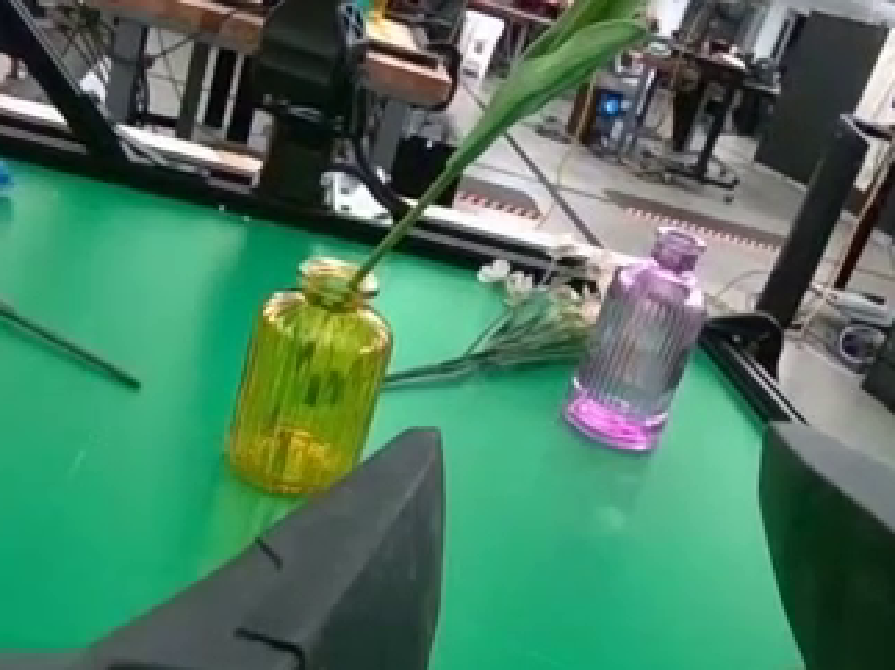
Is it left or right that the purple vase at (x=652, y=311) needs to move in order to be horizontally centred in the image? left
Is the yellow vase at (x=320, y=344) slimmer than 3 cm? No
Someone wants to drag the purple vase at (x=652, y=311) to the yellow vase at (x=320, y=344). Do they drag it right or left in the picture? left
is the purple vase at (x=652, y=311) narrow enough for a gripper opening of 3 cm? No
